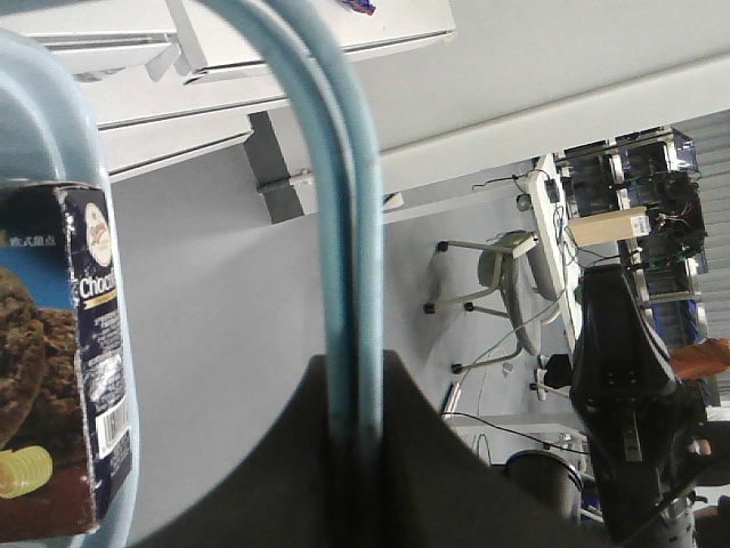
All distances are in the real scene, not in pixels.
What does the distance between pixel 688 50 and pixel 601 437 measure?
3.877ft

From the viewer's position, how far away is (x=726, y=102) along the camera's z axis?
123.3 centimetres

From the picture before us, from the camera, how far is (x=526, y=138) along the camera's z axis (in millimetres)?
1402

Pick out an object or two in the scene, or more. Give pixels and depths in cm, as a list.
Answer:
- handles (342,228): 9.1 cm
- cookies (53,365): 20.5 cm

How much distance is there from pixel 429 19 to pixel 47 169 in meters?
0.919

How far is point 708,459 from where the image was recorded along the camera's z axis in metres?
0.334

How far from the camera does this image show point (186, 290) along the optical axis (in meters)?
1.402

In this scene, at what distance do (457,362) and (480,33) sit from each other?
80.62 inches

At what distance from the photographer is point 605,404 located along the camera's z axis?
1.115 ft

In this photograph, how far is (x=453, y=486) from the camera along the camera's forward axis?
69mm

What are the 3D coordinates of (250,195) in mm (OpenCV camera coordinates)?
(-303, -153, 1668)

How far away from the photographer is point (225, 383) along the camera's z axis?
1479 mm

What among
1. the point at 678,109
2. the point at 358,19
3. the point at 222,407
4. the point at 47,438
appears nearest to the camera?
the point at 47,438

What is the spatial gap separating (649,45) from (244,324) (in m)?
1.202

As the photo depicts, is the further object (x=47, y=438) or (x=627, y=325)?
(x=627, y=325)

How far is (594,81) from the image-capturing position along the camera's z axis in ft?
4.275

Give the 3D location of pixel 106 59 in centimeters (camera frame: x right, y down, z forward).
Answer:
(-16.4, -12.5, 37.7)

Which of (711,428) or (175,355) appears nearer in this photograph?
(711,428)
